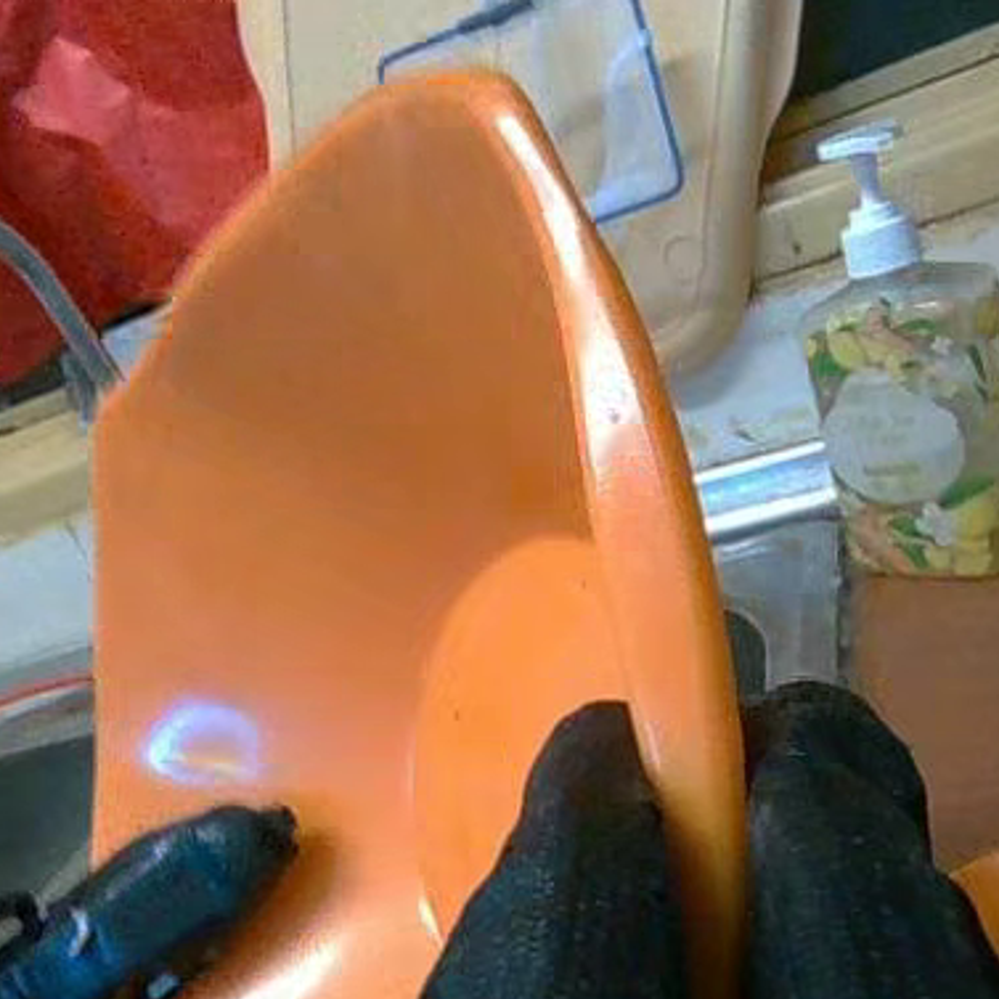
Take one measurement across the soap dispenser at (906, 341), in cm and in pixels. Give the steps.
Physical span ≈ 18.1 cm
Edge pixels: (872, 130), (946, 577)
Apparent span = √((946 - 872)² + (577 - 130)²) = 453 px
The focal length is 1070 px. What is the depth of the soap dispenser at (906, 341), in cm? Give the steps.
Distance = focal length · physical span / apparent span = 1070 · 18.1 / 453 = 42.8 cm
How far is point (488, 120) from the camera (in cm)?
11.1
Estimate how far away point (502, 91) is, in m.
0.112
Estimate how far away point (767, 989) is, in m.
0.063
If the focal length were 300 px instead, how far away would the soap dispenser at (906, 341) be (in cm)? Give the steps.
Distance = focal length · physical span / apparent span = 300 · 18.1 / 453 = 12.0 cm
